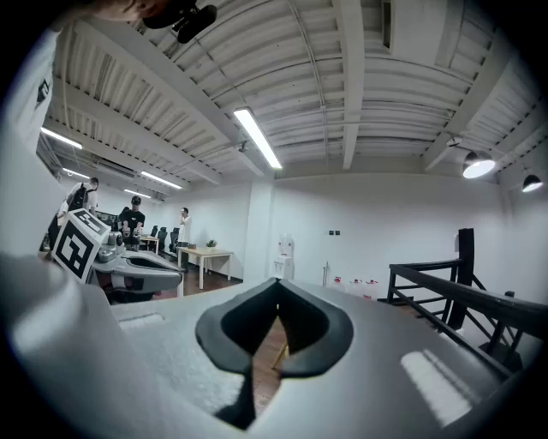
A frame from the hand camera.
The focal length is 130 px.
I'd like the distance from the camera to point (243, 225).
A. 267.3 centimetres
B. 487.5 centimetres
A.

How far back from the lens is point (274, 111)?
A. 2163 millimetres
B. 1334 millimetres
B.

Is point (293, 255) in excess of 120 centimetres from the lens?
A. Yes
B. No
A.

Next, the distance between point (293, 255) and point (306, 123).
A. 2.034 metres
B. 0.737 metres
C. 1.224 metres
A.

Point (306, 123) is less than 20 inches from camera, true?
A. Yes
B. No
B.

